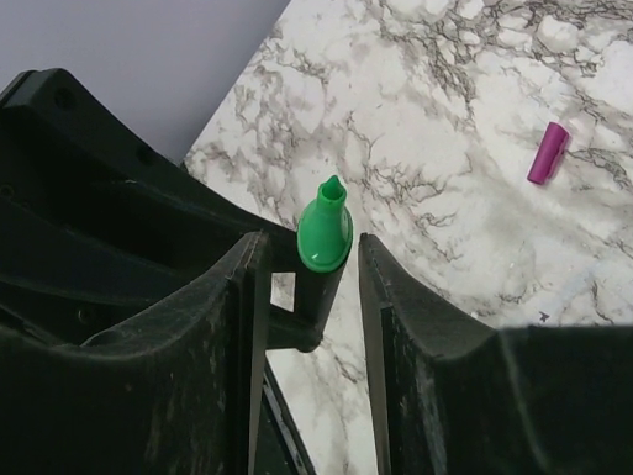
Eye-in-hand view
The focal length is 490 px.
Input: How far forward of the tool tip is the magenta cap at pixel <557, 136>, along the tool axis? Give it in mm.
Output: 146 mm.
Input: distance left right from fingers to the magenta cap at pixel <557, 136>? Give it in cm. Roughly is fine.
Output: Right 15 cm.
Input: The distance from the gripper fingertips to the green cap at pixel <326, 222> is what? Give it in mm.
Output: 16 mm.
